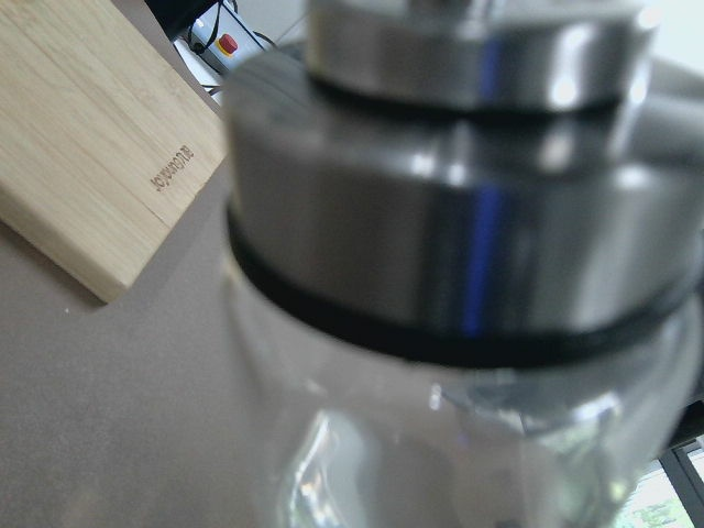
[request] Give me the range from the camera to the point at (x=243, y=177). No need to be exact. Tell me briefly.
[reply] 36 cm.
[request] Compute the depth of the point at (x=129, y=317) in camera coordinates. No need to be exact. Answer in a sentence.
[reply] I'd say 27 cm.
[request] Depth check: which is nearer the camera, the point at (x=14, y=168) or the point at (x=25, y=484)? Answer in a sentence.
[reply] The nearer one is the point at (x=25, y=484).
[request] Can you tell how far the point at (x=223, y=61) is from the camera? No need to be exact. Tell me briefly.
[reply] Maybe 79 cm.
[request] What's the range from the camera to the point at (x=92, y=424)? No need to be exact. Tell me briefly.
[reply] 22 cm or so.
